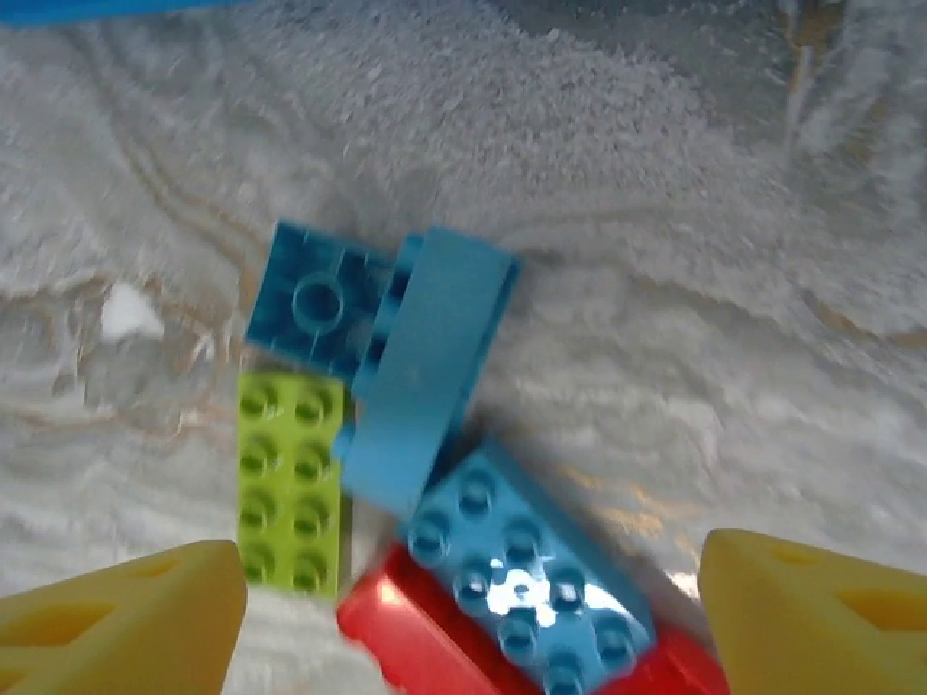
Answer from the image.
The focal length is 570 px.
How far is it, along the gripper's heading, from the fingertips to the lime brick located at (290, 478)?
Estimated 5.8 cm.
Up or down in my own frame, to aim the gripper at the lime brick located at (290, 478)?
The gripper should go down.
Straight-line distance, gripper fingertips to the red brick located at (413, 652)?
It's 5.6 cm.
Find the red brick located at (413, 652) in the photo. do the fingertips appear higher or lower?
In the photo, the fingertips appear higher than the red brick located at (413, 652).
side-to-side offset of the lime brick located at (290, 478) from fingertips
5.0 cm left.
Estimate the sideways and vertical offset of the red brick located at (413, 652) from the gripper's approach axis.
The gripper should go 1.3 cm left and 5.0 cm down.
